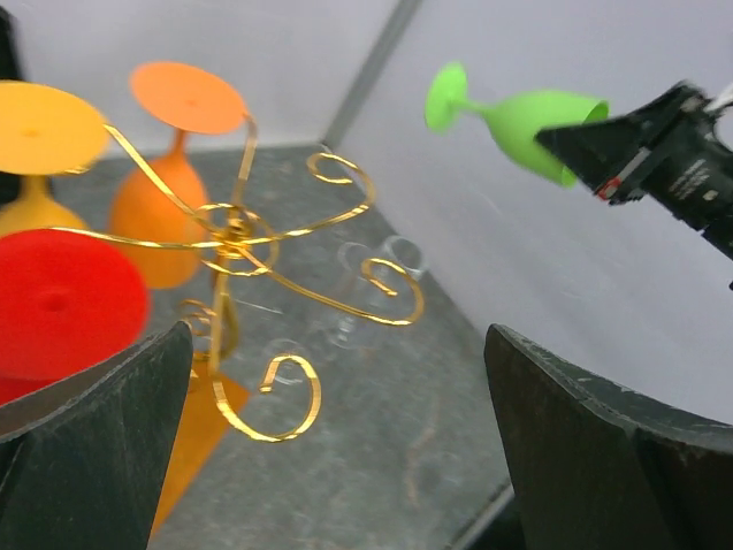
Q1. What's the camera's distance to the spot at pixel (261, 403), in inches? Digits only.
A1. 23.6

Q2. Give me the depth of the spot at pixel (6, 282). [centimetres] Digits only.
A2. 19.6

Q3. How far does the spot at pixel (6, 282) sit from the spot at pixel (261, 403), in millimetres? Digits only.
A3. 432

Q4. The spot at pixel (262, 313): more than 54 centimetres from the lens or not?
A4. Yes.

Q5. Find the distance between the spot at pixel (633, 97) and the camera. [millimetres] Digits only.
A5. 706

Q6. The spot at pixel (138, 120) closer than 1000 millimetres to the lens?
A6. Yes.

